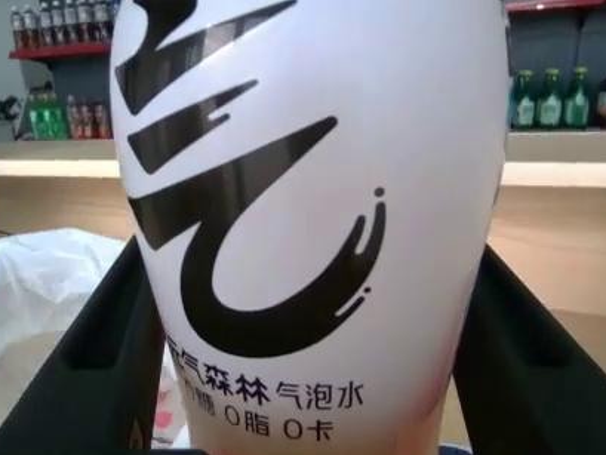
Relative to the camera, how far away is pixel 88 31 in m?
1.765

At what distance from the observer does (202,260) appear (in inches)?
2.90

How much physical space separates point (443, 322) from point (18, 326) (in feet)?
1.442

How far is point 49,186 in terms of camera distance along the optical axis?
0.624m

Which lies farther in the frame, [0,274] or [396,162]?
[0,274]

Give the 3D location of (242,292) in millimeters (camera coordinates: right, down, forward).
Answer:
(-9, 10, 74)

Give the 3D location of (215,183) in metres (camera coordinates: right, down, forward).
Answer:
(-0.012, -0.006, 0.067)

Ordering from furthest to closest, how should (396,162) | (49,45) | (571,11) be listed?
(49,45), (571,11), (396,162)

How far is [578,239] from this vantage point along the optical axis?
0.468m

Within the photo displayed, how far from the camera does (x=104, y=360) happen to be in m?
0.084

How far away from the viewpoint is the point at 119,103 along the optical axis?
0.073 metres

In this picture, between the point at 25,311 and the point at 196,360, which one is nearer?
the point at 196,360

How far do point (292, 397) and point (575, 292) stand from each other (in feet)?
1.584

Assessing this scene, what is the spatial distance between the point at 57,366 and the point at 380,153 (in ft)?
0.201

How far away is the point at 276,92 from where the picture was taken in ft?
0.203

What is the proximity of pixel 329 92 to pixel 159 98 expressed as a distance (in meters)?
0.023

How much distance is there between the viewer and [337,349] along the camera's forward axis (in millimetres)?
78

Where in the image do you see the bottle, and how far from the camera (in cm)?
[311,242], 7.0 cm
